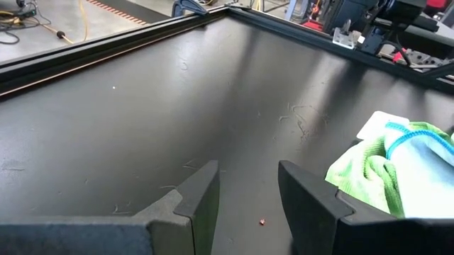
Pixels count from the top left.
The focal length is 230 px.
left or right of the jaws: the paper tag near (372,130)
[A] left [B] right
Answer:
B
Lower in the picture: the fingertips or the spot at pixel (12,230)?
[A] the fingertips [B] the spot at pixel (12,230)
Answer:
B
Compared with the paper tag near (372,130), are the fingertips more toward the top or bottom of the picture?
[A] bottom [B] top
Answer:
A
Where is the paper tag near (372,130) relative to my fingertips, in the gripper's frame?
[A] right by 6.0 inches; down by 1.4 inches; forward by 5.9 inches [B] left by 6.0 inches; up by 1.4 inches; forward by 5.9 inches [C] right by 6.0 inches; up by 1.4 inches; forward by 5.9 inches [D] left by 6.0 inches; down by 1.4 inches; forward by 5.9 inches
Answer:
A
